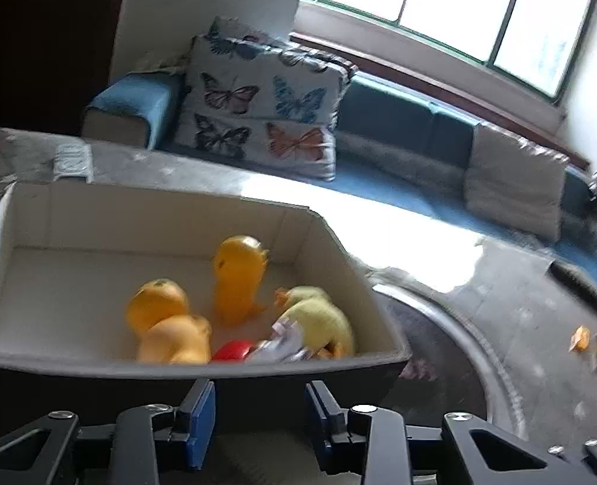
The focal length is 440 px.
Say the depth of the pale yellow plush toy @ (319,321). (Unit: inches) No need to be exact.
Maybe 11 in.

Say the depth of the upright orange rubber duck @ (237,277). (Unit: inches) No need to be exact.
Maybe 12 in.

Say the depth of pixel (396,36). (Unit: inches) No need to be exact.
Maybe 94 in.

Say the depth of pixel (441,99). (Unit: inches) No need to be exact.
Maybe 89 in.

